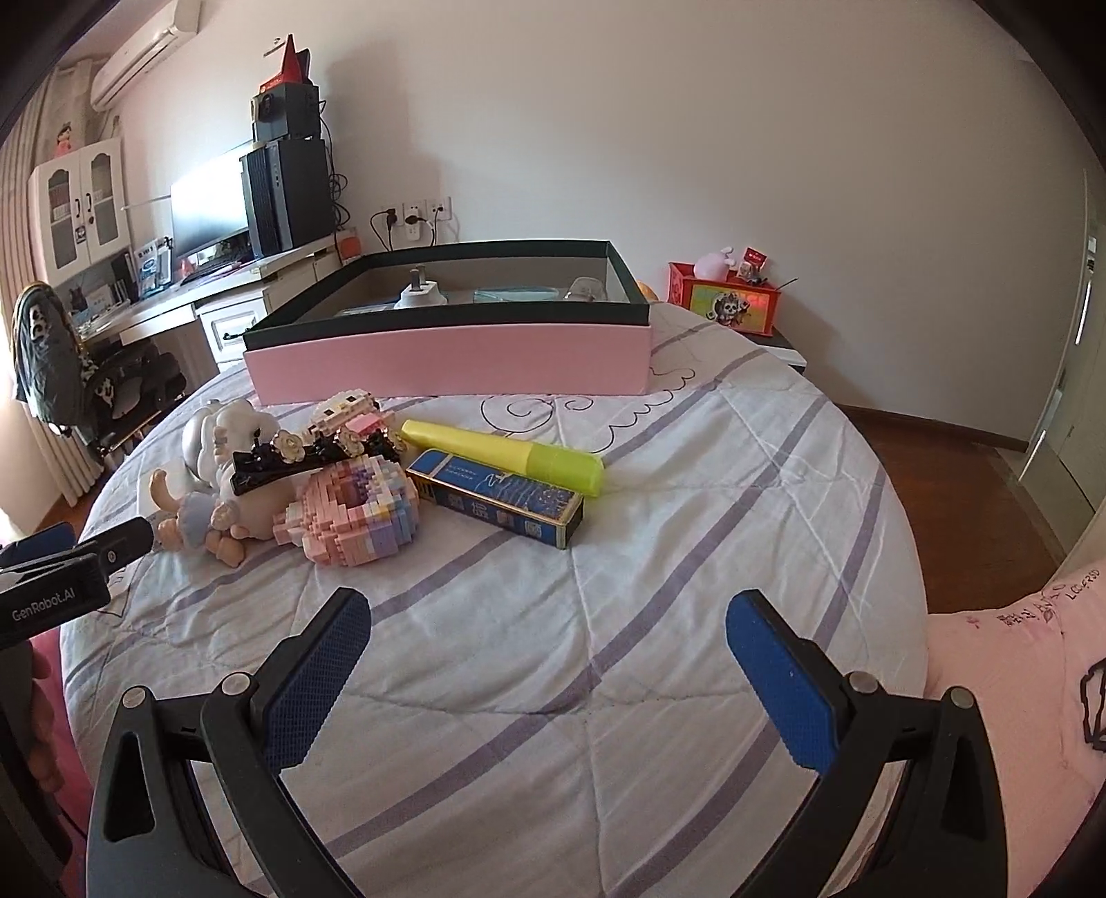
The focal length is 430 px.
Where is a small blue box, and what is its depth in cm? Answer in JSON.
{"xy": [543, 512], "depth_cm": 16.5}
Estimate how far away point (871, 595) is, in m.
0.133
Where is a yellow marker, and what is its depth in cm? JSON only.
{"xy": [558, 465], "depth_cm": 17.8}
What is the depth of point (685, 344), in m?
0.317
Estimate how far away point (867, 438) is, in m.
1.429
